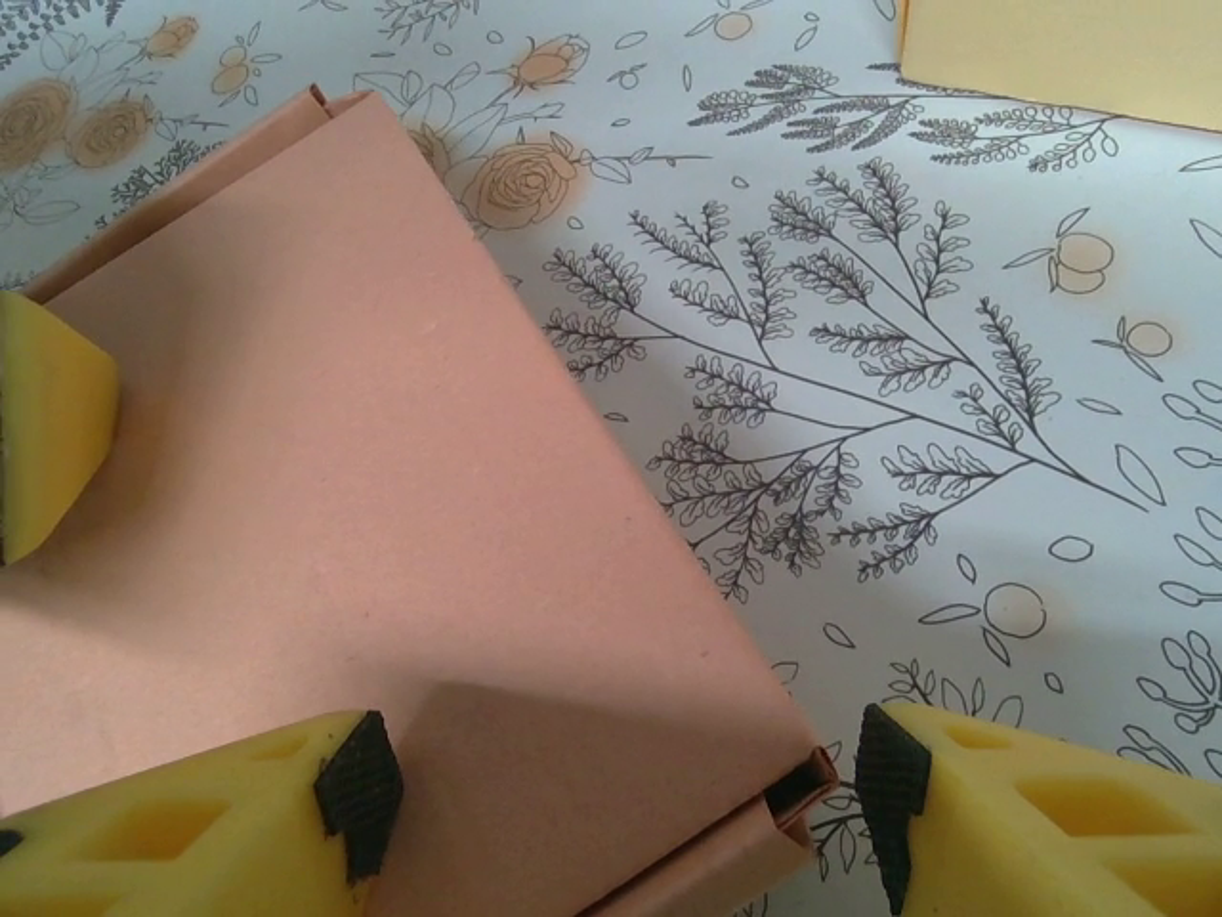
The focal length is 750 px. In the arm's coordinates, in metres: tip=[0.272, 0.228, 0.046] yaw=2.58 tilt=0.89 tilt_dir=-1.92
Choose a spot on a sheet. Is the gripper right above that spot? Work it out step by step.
Sheet: pixel (892, 329)
Going straight down, the gripper lands at: (626, 742)
Offset right in the picture ≈ 0.046 m
Offset up in the picture ≈ 0.074 m
Picture right, in the arm's axes = (cos(yaw), sin(yaw)) = (cos(2.58), sin(2.58)) = (-0.846, 0.533)
Picture up, in the arm's axes = (-sin(yaw), cos(yaw)) = (-0.533, -0.846)
Move = offset right × picture right + offset up × picture up = 0.046 × (-0.846, 0.533) + 0.074 × (-0.533, -0.846) = (-0.078, -0.038) m
Target = tip + move = (0.272, 0.228) + (-0.078, -0.038) = (0.194, 0.190) m
Distance to move = √((-0.078)² + (-0.038)²) = 0.087 m
Lined up (within 0.02 m)? 0.087 ≥ 0.02, so no
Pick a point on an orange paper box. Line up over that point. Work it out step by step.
Orange paper box: pixel (363, 501)
Going straight down, the gripper lands at: (626, 742)
Offset right in the picture ≈ -0.036 m
Offset up in the picture ≈ 0.033 m
Picture right, in the arm's axes = (cos(yaw), sin(yaw)) = (cos(2.58), sin(2.58)) = (-0.846, 0.533)
Picture up, in the arm's axes = (-sin(yaw), cos(yaw)) = (-0.533, -0.846)
Move = offset right × picture right + offset up × picture up = -0.036 × (-0.846, 0.533) + 0.033 × (-0.533, -0.846) = (0.013, -0.047) m
Target = tip + move = (0.272, 0.228) + (0.013, -0.047) = (0.285, 0.181) m
Distance to move = √(0.013² + (-0.047)²) = 0.049 m
Lined up to begin with (within 0.02 m)? 0.049 ≥ 0.02, so no
